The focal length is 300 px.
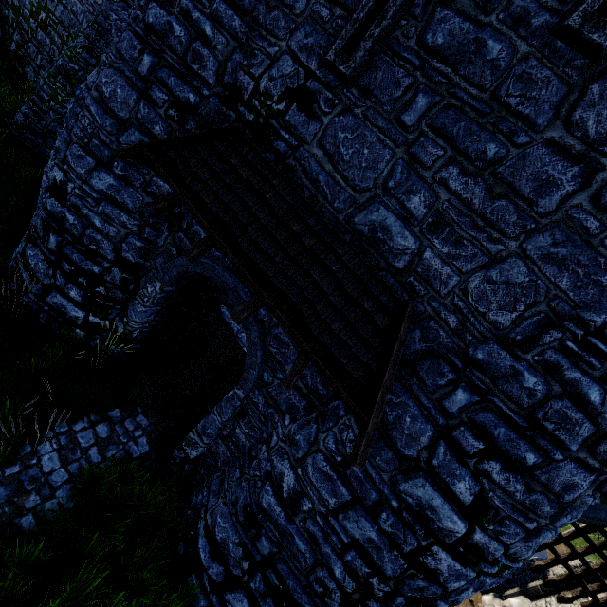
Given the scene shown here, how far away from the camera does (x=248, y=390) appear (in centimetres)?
595

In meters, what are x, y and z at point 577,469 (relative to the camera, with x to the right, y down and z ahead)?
(3.20, 1.94, 3.55)

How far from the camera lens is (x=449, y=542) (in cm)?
393

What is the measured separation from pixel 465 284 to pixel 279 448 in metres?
4.06

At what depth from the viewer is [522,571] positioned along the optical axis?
12.8m

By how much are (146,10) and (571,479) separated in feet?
30.7

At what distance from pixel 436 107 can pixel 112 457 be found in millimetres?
8548

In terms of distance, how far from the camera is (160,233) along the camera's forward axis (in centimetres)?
671

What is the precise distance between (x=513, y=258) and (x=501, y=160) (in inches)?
48.2

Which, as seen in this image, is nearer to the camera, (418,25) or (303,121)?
(418,25)

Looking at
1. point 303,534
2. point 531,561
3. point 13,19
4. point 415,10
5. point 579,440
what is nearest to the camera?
point 579,440

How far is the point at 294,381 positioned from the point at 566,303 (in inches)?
136

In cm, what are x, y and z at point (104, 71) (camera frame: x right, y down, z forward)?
(-372, -434, 568)

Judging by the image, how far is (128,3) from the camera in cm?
1073

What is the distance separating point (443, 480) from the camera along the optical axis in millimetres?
3926

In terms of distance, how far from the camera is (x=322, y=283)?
14.5 ft

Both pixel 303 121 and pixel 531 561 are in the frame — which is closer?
pixel 303 121

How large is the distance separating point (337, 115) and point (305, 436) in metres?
5.12

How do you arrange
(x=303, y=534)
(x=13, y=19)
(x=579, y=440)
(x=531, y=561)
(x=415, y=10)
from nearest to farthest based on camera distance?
(x=579, y=440)
(x=415, y=10)
(x=303, y=534)
(x=531, y=561)
(x=13, y=19)

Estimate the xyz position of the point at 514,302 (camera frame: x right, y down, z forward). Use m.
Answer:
(2.69, -0.02, 3.87)

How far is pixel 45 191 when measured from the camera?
6562 millimetres

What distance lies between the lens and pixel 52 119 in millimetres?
10844

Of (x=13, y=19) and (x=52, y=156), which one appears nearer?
(x=52, y=156)
